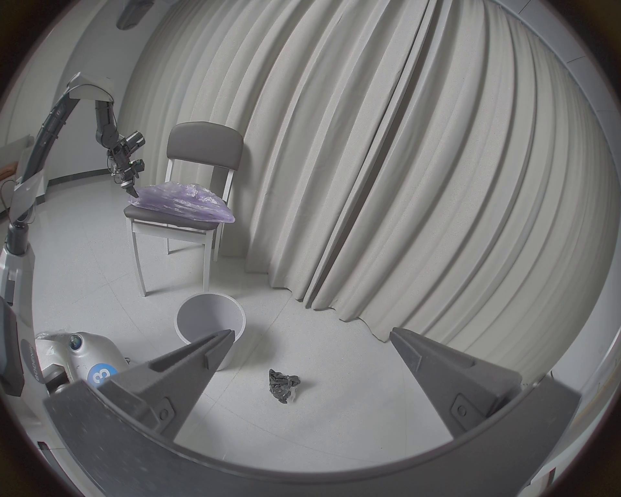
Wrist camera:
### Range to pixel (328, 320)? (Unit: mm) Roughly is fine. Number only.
957

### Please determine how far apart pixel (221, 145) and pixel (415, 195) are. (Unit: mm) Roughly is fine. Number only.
957

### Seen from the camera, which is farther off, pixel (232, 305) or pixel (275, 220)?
pixel (275, 220)

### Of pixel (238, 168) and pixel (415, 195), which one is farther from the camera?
pixel (238, 168)

